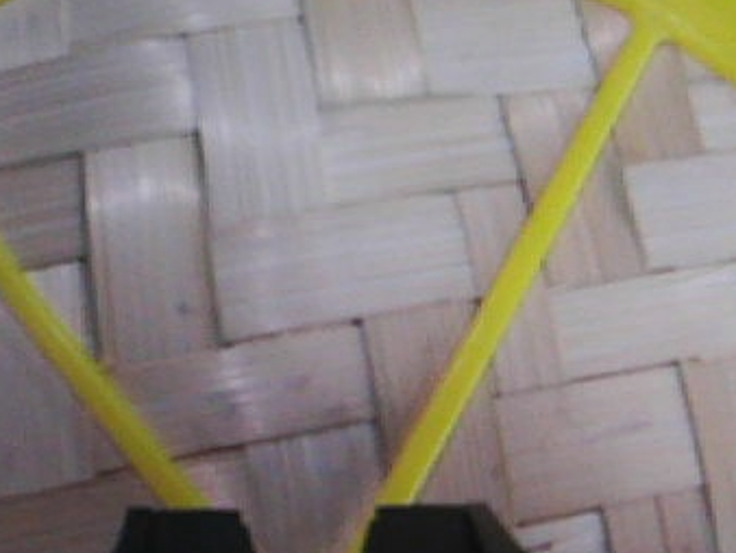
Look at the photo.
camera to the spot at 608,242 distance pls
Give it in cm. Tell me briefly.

Roughly 14 cm.

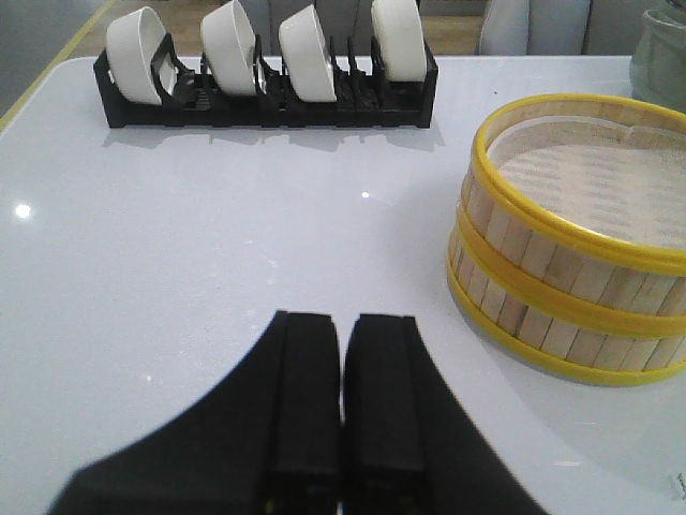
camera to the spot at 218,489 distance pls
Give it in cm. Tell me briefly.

Roughly 6 cm.

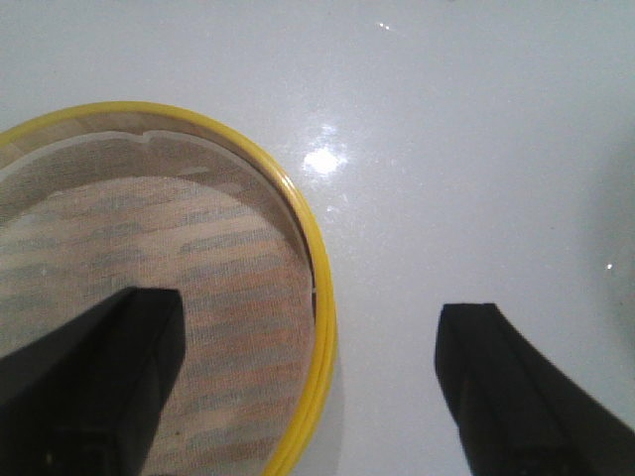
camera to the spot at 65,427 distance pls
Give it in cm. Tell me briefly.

Roughly 7 cm.

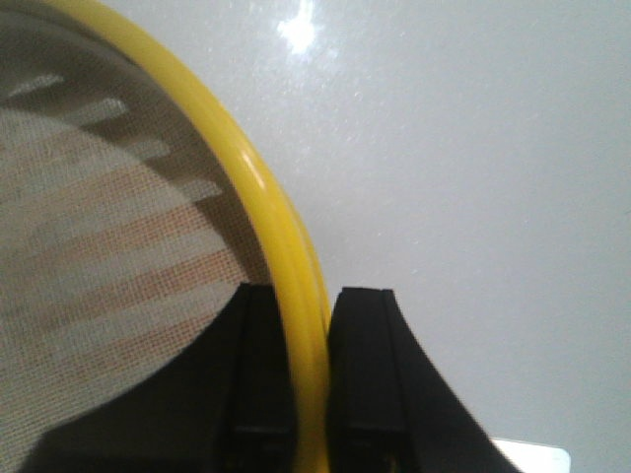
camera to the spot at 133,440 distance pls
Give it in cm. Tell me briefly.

Roughly 6 cm.

